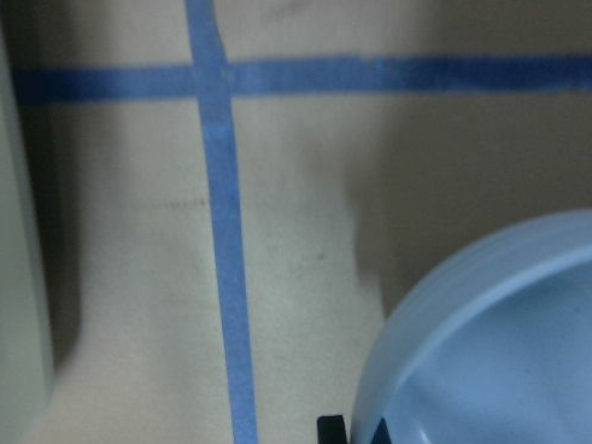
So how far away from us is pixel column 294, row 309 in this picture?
19.9 cm

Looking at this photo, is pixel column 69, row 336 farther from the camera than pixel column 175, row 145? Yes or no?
Yes

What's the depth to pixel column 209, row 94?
17.0 cm

